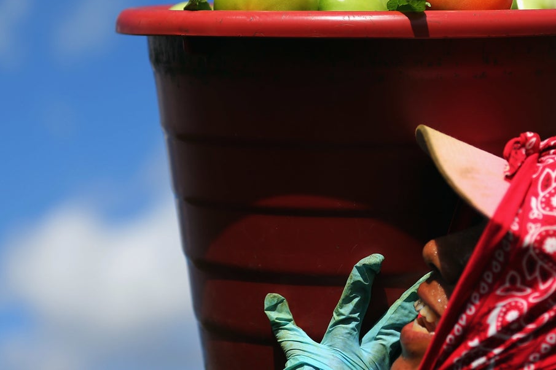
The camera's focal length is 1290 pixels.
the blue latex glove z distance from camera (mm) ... 927
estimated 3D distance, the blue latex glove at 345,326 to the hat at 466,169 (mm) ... 160
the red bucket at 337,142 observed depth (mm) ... 908
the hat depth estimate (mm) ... 854
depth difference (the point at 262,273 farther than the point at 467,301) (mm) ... 138
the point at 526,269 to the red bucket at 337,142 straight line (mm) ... 182
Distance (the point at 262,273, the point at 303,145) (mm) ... 107
